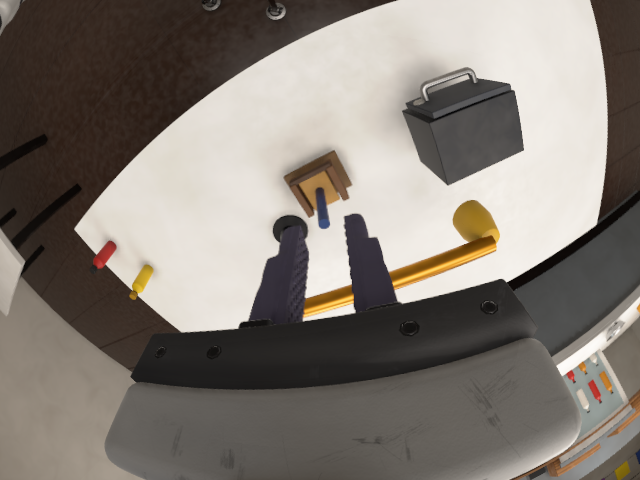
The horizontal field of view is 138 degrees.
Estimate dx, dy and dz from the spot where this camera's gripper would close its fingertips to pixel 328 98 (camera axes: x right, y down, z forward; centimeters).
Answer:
(1.6, -31.6, 38.9)

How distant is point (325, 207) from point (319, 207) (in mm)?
12

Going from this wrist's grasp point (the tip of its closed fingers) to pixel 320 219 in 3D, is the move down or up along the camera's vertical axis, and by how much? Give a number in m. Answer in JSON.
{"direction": "up", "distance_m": 0.034}

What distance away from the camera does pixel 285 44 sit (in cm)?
104.4

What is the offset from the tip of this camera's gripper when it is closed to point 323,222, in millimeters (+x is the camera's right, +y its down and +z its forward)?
(3, -28, 320)

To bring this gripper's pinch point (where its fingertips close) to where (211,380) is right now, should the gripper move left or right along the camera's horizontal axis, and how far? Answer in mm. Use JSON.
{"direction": "left", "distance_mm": 30}

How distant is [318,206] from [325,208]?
0.02 metres

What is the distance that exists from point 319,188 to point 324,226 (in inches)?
5.23

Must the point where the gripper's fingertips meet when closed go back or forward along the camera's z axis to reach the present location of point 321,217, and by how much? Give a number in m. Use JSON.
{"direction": "forward", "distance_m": 0.323}

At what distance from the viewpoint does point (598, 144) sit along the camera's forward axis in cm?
57.8

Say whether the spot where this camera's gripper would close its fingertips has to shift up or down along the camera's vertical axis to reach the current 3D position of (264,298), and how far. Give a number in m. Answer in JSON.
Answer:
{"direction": "down", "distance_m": 0.025}

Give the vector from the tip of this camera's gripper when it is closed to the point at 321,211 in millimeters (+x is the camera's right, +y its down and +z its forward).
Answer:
(-1, -50, 339)

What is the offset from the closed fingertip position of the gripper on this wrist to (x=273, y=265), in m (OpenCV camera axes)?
(-0.024, 0.014, -0.035)

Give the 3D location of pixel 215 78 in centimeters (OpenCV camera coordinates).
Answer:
(-53.2, -82.3, 110.9)

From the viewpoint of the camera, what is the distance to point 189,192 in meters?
0.65

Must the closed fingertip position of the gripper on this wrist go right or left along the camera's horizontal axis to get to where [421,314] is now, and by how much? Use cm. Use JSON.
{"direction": "right", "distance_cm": 2.1}

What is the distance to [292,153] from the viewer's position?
0.61 metres

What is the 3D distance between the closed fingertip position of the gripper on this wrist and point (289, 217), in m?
0.56

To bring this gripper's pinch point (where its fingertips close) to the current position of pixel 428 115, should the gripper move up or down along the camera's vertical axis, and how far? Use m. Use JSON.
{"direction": "up", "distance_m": 0.209}

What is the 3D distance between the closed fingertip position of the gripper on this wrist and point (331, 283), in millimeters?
732
